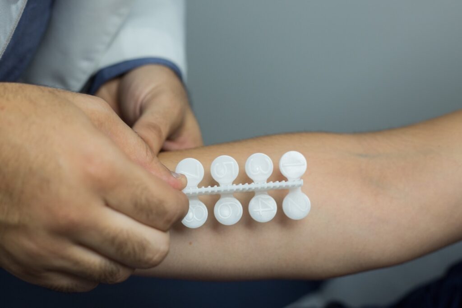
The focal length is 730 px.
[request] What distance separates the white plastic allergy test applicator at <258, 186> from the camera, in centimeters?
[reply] 43.6 centimeters
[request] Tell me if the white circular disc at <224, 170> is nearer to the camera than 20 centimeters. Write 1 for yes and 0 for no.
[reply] 0
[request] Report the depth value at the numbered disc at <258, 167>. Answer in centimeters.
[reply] 44.6 centimeters
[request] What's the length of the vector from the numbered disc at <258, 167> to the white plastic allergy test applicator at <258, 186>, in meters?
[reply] 0.015 meters
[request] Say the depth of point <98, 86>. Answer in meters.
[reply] 0.642 meters
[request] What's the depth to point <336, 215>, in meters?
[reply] 0.483 meters
